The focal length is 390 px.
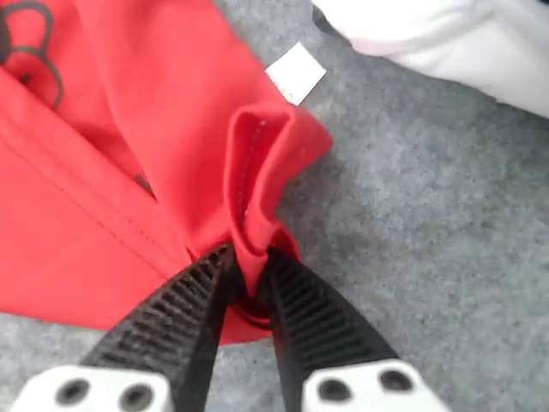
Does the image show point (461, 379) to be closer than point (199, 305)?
No

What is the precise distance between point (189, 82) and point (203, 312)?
0.254 ft

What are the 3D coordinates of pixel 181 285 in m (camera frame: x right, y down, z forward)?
(-0.024, 0.023, 0.104)

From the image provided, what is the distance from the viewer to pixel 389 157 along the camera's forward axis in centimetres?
13.5

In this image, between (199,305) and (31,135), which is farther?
(31,135)

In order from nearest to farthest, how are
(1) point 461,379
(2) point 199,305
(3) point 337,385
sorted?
(3) point 337,385 → (2) point 199,305 → (1) point 461,379

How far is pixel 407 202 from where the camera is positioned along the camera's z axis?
13.4cm

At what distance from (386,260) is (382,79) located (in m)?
0.063

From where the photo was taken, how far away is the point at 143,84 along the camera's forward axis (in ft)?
0.433

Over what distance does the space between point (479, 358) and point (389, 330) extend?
31mm

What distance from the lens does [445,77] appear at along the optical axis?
0.384 ft

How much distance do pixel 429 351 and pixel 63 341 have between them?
12.5cm

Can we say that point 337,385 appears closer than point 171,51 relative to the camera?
Yes

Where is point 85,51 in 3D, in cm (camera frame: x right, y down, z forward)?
(-6.4, -5.2, 13.6)

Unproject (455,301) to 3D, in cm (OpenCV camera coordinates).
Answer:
(6.2, 3.4, 13.1)

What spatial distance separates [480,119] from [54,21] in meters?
0.151

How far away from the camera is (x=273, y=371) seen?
13.3 centimetres

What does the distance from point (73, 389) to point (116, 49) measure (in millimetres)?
104

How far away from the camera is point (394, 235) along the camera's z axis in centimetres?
13.3

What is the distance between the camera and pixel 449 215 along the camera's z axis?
0.133 meters

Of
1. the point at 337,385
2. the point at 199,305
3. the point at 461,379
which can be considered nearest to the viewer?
the point at 337,385

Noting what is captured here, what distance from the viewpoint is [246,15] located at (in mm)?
141

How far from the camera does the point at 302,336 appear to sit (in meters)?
0.089
